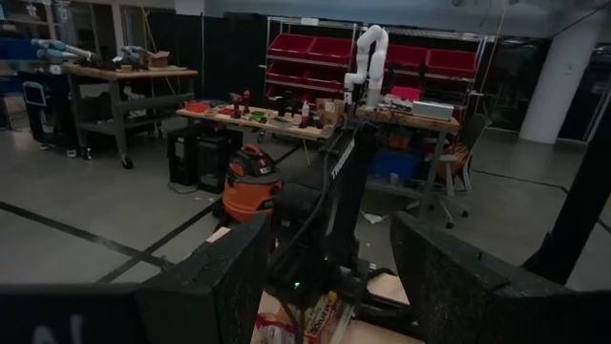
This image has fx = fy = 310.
Which of the spot at pixel (441, 219) and the spot at pixel (64, 225) is the camera farther from?
Answer:
I think the spot at pixel (441, 219).
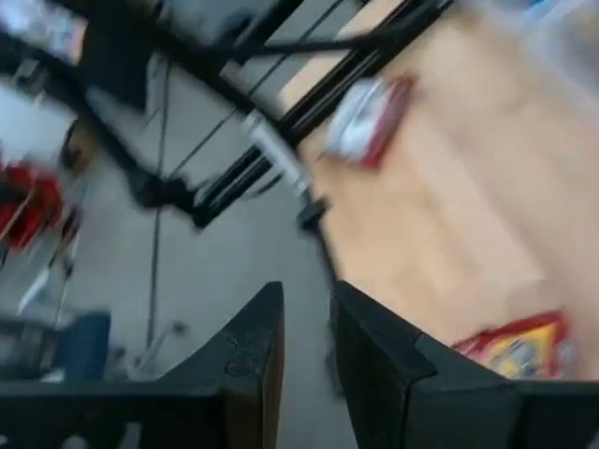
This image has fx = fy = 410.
Which of the spot at pixel (196, 107) and the spot at pixel (120, 346) is the camera farther from?
Answer:
I think the spot at pixel (196, 107).
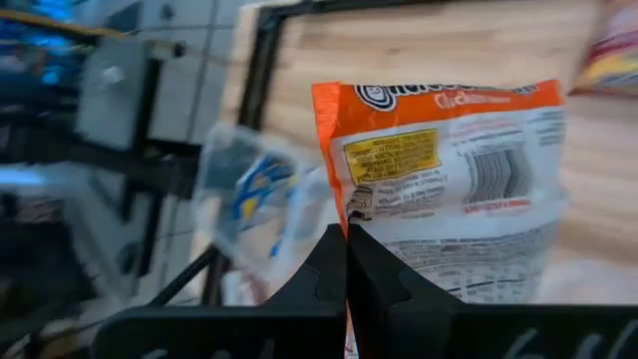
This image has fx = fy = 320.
Which of the spot at pixel (145, 243) and the spot at pixel (164, 123) is the camera farther from?
Answer:
I think the spot at pixel (164, 123).
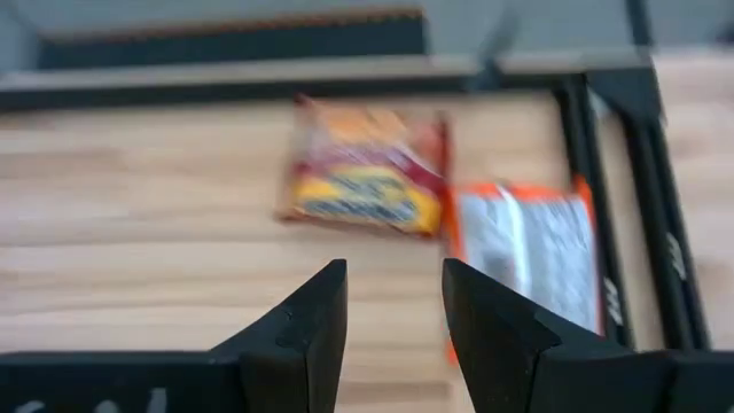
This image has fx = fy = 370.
Which of the spot at pixel (379, 386) and the spot at pixel (574, 29) is the camera farther from?
Answer:
I think the spot at pixel (574, 29).
